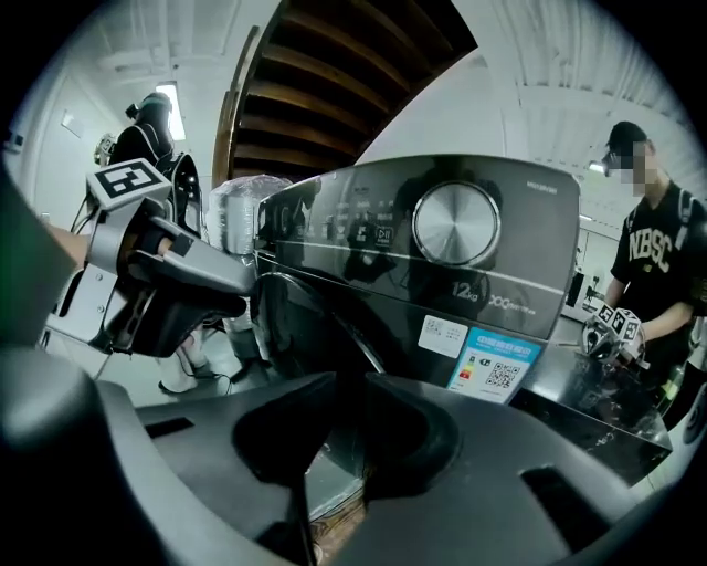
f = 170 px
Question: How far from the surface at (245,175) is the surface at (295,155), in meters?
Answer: 0.511

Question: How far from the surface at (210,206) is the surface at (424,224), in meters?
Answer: 1.173

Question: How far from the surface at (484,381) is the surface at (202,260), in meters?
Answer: 0.249

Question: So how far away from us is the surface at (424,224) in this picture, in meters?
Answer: 0.115

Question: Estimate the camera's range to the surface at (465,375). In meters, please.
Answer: 0.125

